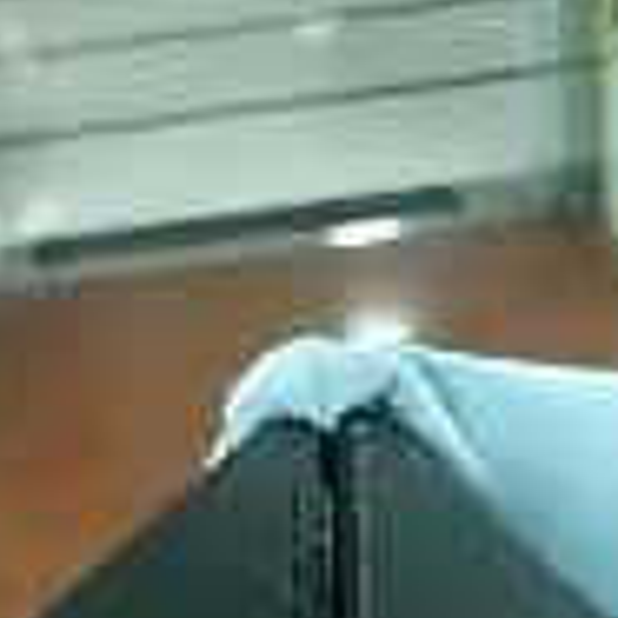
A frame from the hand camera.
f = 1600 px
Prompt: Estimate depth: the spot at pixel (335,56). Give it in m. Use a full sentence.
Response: The spot at pixel (335,56) is at a depth of 2.180 m.

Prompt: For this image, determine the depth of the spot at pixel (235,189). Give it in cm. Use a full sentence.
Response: Seen from the camera, the spot at pixel (235,189) lies at a depth of 224.7 cm.

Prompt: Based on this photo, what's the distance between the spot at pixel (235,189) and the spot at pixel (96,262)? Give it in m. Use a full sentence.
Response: Between the spot at pixel (235,189) and the spot at pixel (96,262), the distance is 0.222 m.

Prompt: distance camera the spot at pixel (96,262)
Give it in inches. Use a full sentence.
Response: The spot at pixel (96,262) is at a depth of 88.9 in.

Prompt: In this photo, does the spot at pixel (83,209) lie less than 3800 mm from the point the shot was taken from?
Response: yes

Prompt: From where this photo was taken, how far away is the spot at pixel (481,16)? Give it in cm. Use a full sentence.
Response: From the lens, the spot at pixel (481,16) is about 218.5 cm away.

